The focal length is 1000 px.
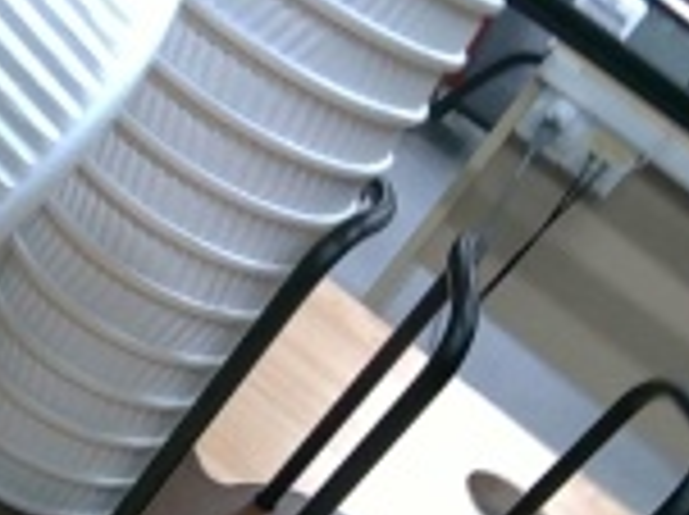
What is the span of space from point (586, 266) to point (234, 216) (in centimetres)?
140.9

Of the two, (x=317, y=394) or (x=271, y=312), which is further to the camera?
(x=317, y=394)

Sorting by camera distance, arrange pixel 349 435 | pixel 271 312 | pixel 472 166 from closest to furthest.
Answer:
1. pixel 271 312
2. pixel 349 435
3. pixel 472 166

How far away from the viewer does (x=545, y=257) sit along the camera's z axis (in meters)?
1.590

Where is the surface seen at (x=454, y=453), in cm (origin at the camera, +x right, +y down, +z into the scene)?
(4.9, 9.1, 46.1)

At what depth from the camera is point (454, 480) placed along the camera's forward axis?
440 mm

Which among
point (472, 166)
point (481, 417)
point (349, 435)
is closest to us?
point (349, 435)

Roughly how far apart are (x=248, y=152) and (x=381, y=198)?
47mm

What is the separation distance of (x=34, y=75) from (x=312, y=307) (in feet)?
1.259

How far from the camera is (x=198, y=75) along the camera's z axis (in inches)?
8.35

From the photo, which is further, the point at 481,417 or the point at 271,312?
the point at 481,417

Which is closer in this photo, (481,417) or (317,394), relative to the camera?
(317,394)

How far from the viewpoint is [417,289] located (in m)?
1.683

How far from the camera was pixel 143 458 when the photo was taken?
0.262m

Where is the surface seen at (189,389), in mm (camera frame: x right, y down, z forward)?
(-40, 34, 252)

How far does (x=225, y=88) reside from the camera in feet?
0.695

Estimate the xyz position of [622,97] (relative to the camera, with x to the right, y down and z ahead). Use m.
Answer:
(0.402, -0.232, 1.496)

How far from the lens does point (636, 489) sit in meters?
2.320

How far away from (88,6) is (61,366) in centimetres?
13.9

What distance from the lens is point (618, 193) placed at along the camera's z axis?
154.0 cm

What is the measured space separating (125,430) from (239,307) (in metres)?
0.046

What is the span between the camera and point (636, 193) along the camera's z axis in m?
1.533

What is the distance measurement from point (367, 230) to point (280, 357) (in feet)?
0.681
